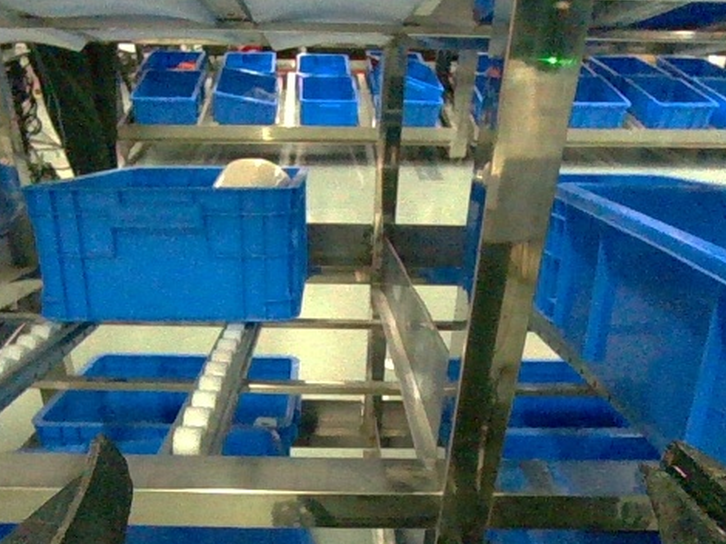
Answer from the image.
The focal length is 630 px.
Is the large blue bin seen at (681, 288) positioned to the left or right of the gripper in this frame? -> I'm going with right.
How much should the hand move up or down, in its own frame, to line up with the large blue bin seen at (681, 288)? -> Move 0.134 m down.
